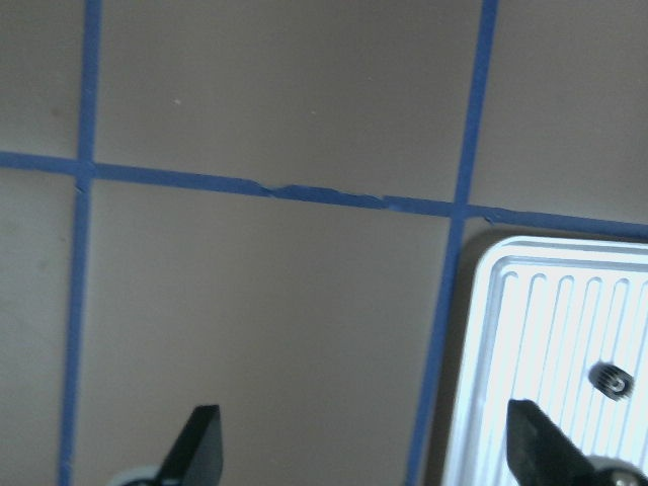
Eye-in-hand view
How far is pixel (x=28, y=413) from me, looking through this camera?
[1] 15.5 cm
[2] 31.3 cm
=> [2] 31.3 cm
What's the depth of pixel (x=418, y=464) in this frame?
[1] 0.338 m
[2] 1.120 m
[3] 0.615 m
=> [1] 0.338 m
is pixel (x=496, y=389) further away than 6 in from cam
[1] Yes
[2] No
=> [1] Yes
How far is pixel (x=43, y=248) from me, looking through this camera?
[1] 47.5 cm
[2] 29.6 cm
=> [2] 29.6 cm
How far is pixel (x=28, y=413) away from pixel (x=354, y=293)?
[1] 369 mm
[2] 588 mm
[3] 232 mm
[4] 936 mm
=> [3] 232 mm
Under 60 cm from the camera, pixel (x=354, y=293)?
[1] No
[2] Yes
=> [2] Yes
